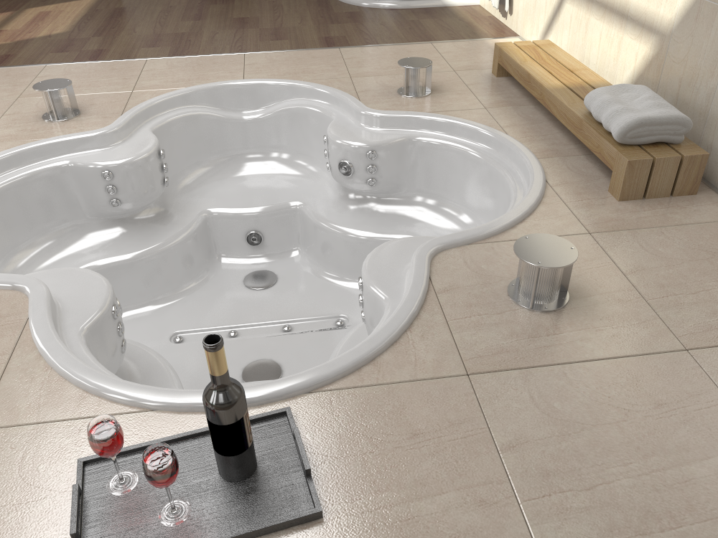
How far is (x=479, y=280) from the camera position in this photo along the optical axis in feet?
5.39

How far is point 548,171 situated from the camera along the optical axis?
7.05 feet

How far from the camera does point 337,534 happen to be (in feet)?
3.47

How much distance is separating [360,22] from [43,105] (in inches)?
75.1

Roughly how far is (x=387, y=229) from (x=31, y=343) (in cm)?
148

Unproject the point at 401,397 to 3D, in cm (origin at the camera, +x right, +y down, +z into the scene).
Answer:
(9, 26, 131)

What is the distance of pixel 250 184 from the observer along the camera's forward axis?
2969 mm

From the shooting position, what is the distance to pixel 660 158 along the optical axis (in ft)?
6.23

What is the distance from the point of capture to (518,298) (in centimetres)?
157

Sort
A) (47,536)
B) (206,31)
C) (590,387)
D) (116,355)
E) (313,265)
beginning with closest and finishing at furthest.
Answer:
(47,536) < (590,387) < (116,355) < (313,265) < (206,31)

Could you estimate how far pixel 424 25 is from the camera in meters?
3.75

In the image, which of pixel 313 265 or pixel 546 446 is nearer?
pixel 546 446

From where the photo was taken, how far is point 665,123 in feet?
6.30

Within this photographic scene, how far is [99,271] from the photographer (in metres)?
2.47

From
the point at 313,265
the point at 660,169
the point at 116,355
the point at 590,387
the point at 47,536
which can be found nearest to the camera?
the point at 47,536

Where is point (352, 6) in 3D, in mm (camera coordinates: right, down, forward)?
(-45, -1719, 4172)

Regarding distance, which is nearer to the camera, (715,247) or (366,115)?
(715,247)

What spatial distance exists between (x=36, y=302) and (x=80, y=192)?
1.02m

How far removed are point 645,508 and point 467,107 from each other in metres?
1.90

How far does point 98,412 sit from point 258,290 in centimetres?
143

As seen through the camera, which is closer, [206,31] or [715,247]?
[715,247]

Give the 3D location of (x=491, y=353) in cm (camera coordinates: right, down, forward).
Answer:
(29, 19, 141)

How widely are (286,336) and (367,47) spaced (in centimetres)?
175
